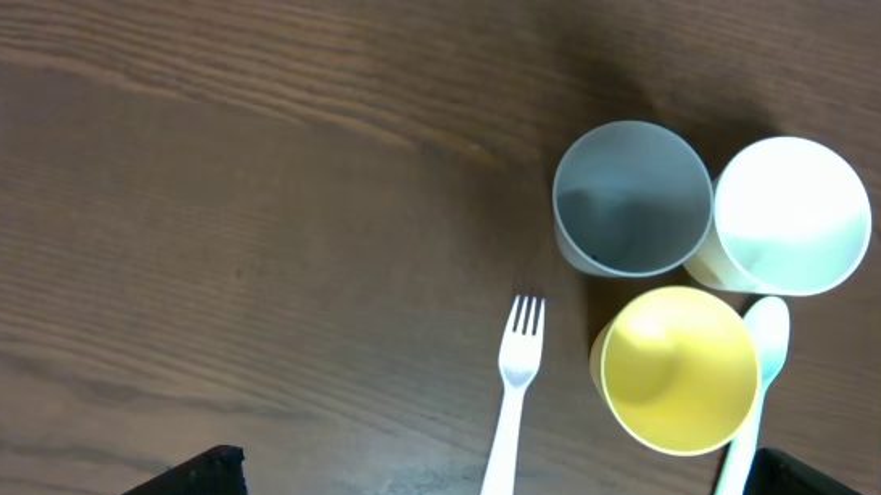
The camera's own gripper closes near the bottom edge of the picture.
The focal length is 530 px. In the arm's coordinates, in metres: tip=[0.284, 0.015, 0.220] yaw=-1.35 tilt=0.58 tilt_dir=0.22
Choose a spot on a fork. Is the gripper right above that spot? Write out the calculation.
Fork: pixel (522, 337)
Going straight down, the gripper lands at: (485, 389)
Offset right in the image ≈ 0.023 m
Offset up in the image ≈ 0.033 m
Image right, in the arm's axes = (cos(yaw), sin(yaw)) = (cos(-1.35), sin(-1.35)) = (0.219, -0.976)
Image up, in the arm's axes = (-sin(yaw), cos(yaw)) = (0.976, 0.219)
Move = offset right × image right + offset up × image up = 0.023 × (0.219, -0.976) + 0.033 × (0.976, 0.219) = (0.037, -0.015) m
Target = tip + move = (0.284, 0.015) + (0.037, -0.015) = (0.321, 0.000) m
Distance to move = √(0.037² + (-0.015)²) = 0.040 m
Lined up (within 0.02 m)? 0.040 ≥ 0.02, so no
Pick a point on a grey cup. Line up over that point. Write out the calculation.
Grey cup: pixel (633, 192)
Going straight down, the gripper lands at: (485, 389)
Offset right in the image ≈ 0.088 m
Offset up in the image ≈ 0.121 m
Image right, in the arm's axes = (cos(yaw), sin(yaw)) = (cos(-1.35), sin(-1.35)) = (0.219, -0.976)
Image up, in the arm's axes = (-sin(yaw), cos(yaw)) = (0.976, 0.219)
Move = offset right × image right + offset up × image up = 0.088 × (0.219, -0.976) + 0.121 × (0.976, 0.219) = (0.137, -0.059) m
Target = tip + move = (0.284, 0.015) + (0.137, -0.059) = (0.421, -0.044) m
Distance to move = √(0.137² + (-0.059)²) = 0.149 m
Already lined up (within 0.02 m)? 0.149 ≥ 0.02, so no
